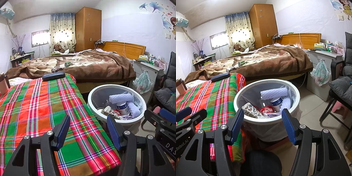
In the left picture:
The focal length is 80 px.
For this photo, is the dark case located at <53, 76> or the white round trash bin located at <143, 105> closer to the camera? Closer: the white round trash bin
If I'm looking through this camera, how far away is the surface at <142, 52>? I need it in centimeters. It's about 107.1 cm away.
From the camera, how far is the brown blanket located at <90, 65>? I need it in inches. Approximately 34.3 in.
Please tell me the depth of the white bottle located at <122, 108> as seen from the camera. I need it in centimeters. Roughly 33.5 cm.
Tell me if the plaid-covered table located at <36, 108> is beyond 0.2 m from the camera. yes
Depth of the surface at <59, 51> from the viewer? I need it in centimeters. Looks like 238.4 cm.
